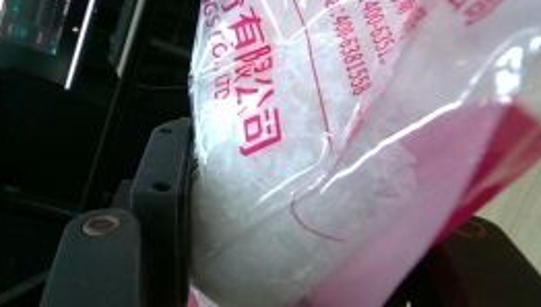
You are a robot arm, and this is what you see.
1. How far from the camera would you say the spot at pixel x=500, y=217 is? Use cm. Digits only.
21.6
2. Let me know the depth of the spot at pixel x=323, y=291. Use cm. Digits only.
7.0
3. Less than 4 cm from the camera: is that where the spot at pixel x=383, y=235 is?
No.
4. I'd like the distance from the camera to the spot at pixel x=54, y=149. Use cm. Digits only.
169.7
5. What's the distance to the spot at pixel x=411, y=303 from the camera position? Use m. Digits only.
0.075
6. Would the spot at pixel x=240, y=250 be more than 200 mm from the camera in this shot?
No.
